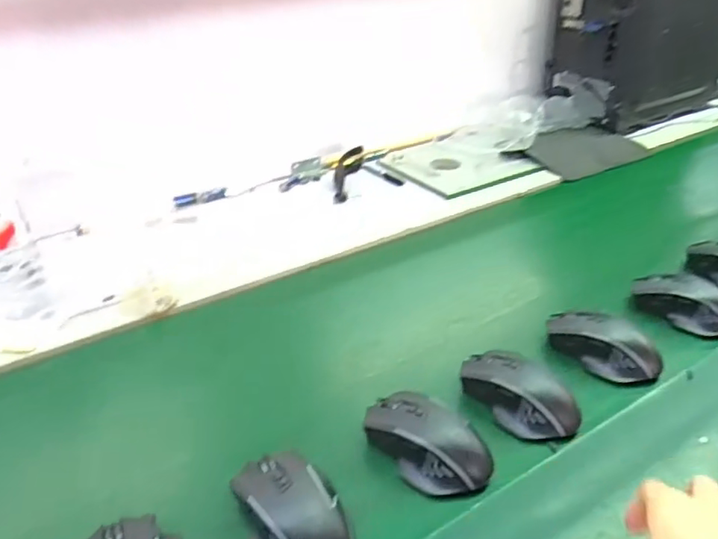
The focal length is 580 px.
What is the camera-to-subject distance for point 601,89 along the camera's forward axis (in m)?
1.12

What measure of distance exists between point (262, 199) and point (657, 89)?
2.656ft

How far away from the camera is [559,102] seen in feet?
4.00

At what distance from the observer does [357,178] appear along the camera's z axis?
1.01 m

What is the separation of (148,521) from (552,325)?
42.2 cm

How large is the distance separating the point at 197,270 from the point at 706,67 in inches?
43.41

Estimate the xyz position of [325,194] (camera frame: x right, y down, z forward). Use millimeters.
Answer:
(-54, -123, 965)

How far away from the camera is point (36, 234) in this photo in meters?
0.86

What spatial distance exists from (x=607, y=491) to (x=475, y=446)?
0.11 metres

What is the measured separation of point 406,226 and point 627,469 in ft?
1.59

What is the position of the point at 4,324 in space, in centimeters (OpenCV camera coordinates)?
(-38.9, 6.0, 65.2)

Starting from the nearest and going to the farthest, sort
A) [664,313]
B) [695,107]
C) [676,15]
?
[664,313] → [676,15] → [695,107]

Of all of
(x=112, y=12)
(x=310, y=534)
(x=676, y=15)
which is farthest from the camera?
(x=676, y=15)

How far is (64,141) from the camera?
850 mm

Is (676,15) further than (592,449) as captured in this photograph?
Yes

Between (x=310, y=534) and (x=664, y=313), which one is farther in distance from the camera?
(x=664, y=313)

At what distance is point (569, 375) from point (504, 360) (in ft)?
0.33

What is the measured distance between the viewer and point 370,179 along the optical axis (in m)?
1.00

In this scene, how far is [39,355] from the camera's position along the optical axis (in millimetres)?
635

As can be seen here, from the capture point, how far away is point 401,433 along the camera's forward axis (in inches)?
18.90

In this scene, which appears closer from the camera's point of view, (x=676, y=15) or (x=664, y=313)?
(x=664, y=313)

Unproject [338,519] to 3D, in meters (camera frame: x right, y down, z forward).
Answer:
(-0.015, 0.183, 0.424)

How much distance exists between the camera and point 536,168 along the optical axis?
3.304ft
